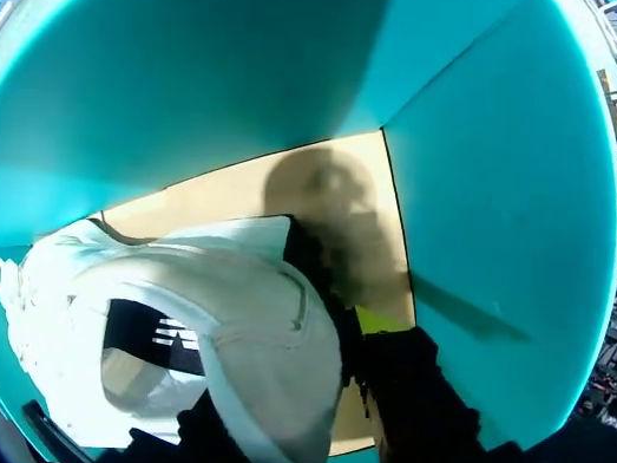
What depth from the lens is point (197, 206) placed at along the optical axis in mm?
145

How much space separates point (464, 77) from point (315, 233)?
11.5cm

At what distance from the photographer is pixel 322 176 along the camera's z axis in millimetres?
148

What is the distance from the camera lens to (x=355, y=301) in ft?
0.520

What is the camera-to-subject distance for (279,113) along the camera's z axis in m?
0.088

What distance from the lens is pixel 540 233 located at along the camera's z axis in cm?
4.8

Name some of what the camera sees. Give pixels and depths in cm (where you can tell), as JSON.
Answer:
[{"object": "shoe", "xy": [217, 301]}, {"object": "box wall", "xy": [476, 182], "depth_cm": 7.5}]

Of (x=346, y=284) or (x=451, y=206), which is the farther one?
(x=346, y=284)

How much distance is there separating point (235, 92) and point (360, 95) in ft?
0.160

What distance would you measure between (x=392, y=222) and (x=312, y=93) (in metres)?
0.102

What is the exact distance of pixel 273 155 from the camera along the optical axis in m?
0.145

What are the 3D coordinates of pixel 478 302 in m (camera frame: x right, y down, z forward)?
(0.072, 0.032, 0.087)

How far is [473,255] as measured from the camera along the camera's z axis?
0.283 ft

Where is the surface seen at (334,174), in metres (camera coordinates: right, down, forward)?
(0.015, -0.034, 0.148)

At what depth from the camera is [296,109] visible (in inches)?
3.41

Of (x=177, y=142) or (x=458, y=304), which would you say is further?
(x=458, y=304)

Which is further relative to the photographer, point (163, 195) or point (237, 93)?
point (163, 195)

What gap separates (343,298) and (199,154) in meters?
0.120
